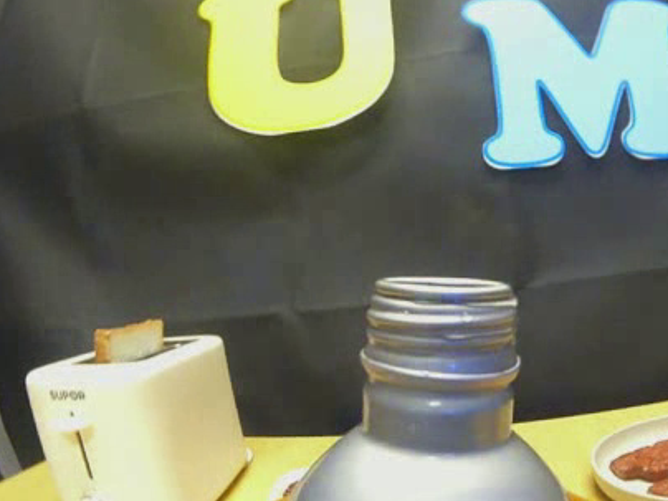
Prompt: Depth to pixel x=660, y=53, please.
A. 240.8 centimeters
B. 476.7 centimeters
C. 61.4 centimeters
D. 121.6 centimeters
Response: C

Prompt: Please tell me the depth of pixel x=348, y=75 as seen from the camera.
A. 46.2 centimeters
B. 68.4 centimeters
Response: B

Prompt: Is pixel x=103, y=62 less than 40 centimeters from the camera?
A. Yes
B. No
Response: B

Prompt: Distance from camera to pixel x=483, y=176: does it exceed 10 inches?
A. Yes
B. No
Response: A

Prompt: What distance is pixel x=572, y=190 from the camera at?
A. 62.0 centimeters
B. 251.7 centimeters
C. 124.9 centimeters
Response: A

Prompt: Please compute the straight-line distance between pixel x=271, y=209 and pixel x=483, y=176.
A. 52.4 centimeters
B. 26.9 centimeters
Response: B

